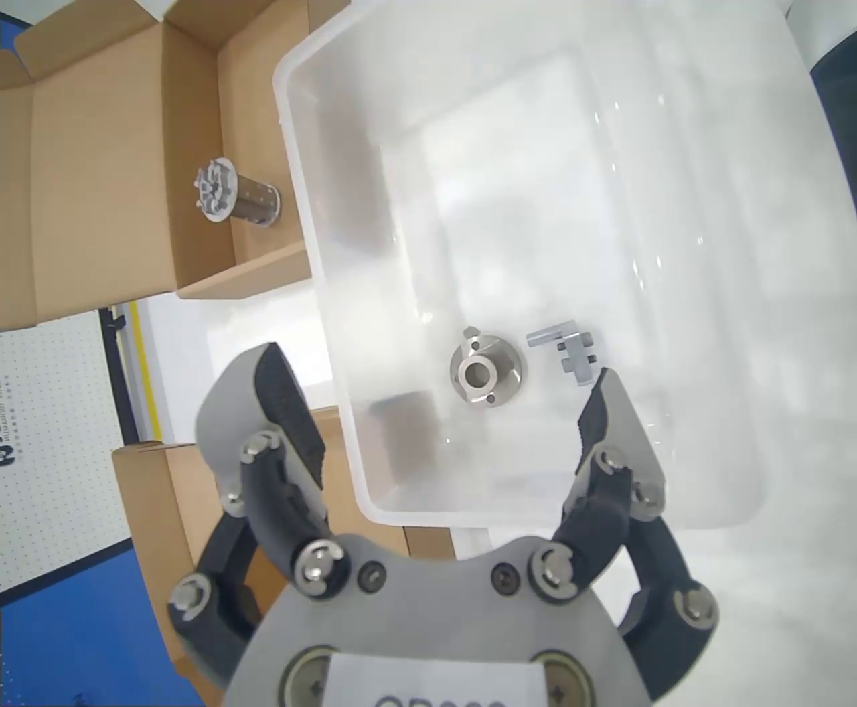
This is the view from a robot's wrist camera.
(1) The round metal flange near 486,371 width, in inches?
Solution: 2.1
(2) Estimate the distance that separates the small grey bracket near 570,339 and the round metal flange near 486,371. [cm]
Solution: 6.0
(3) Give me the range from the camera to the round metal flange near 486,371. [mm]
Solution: 231
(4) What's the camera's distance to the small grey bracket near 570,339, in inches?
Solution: 8.4
